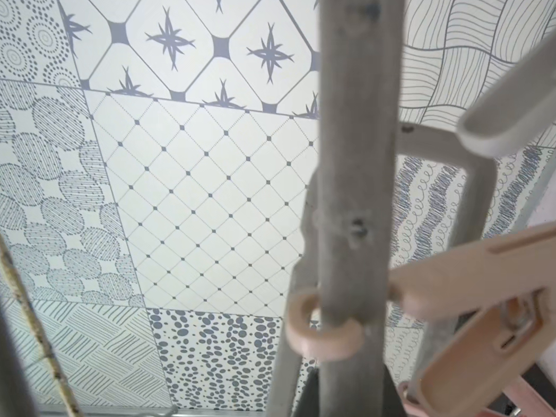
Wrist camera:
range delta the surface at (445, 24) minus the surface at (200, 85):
-93 millimeters
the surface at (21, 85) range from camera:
484 millimeters
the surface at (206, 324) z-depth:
758 millimeters
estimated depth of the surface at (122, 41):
429 millimeters
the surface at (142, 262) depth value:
663 millimeters
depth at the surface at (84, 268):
690 millimeters
